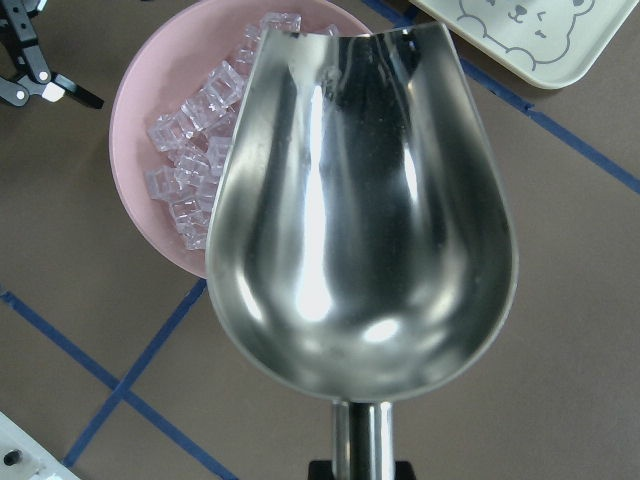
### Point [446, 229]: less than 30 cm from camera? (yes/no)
Yes

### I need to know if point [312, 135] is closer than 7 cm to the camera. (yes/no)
No

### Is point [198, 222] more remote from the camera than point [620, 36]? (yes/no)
No

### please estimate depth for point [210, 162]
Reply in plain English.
I'd say 34.0 cm.

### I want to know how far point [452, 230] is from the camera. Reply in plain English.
Approximately 12.3 cm.

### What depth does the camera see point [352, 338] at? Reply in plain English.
Close to 11.8 cm.

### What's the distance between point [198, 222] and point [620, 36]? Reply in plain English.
Just about 37.9 cm.

